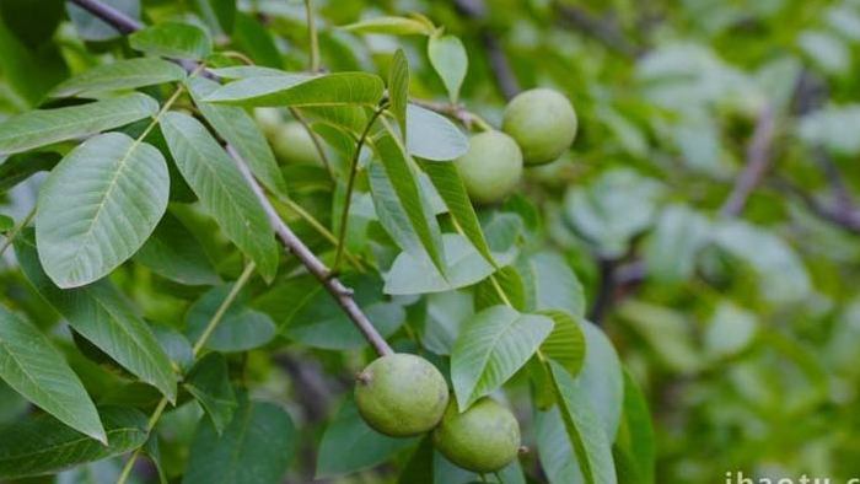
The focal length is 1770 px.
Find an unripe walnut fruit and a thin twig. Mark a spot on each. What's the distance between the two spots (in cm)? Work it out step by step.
Unripe walnut fruit: pixel (401, 394), depth ≈ 80.6 cm
Thin twig: pixel (313, 263), depth ≈ 86.7 cm
Gap in the image plane ≈ 7.3 cm
Depth gap = 86.7 - 80.6 = 6.1 cm
Total distance = √(gap in the image plane² + depth gap²) = √(7.3² + 6.1²) = 9.5 cm
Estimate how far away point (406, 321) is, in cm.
96.0
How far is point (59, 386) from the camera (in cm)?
77.5
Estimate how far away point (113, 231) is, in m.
0.775
